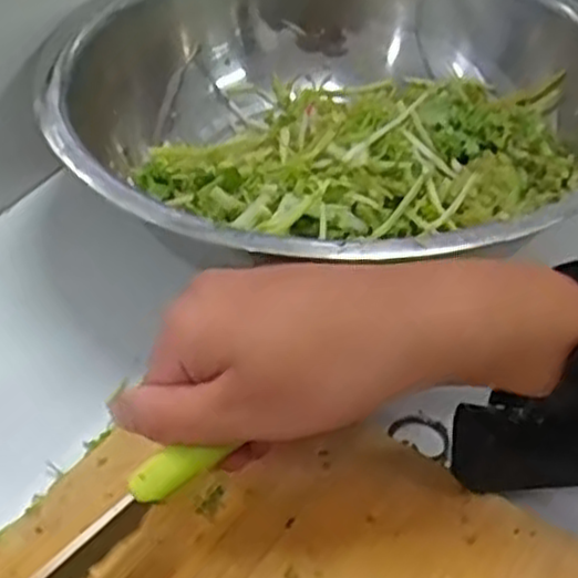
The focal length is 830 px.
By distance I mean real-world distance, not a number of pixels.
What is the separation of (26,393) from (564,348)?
27.2 centimetres

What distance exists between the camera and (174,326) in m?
0.30

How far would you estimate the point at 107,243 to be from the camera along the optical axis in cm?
44.6

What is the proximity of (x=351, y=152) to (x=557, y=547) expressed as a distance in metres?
0.22

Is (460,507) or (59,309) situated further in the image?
(59,309)

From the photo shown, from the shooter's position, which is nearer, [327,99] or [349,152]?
[349,152]

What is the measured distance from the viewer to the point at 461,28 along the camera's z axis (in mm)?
553

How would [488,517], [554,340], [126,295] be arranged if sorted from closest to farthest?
[554,340] < [488,517] < [126,295]

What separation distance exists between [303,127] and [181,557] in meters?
0.28

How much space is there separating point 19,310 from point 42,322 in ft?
0.05

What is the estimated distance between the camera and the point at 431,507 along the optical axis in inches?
13.33

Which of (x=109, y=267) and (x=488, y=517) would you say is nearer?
(x=488, y=517)

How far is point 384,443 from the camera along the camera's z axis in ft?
1.19

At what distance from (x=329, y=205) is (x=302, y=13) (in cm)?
19.3

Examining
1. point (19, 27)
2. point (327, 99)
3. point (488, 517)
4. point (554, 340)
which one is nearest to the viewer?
point (554, 340)

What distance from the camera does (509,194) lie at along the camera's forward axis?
42.7 cm

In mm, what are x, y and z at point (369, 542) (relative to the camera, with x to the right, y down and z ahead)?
(32, 101, 327)

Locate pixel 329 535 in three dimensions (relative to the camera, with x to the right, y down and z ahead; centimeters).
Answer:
(1.6, 9.9, 32.9)

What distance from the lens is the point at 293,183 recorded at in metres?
0.43

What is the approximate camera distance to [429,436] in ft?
1.26

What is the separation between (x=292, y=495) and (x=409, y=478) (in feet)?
0.16

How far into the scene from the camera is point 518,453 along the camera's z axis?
0.34 metres

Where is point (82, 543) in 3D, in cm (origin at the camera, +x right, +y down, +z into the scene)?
(-8.1, 10.0, 32.3)
